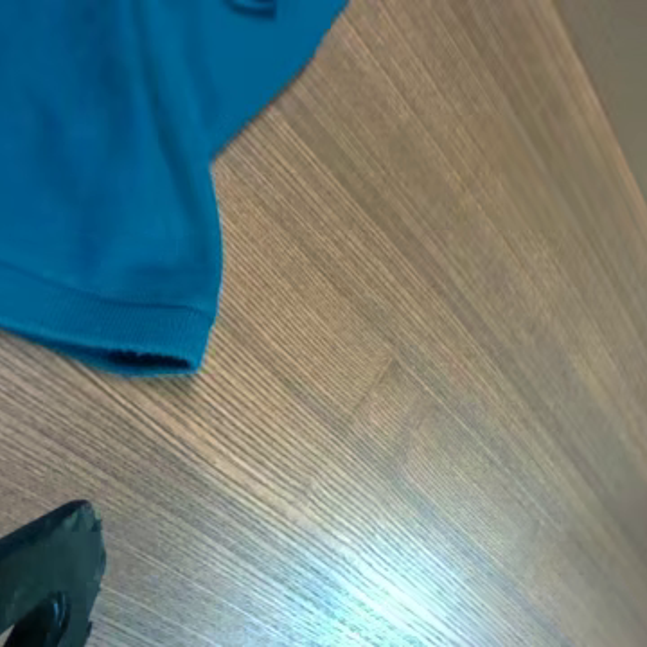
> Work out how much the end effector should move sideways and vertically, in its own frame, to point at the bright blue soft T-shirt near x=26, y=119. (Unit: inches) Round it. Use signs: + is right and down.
(-4, -2)
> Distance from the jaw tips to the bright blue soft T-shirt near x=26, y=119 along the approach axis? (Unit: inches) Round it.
5
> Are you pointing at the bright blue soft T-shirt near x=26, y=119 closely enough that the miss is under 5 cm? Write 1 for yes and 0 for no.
0
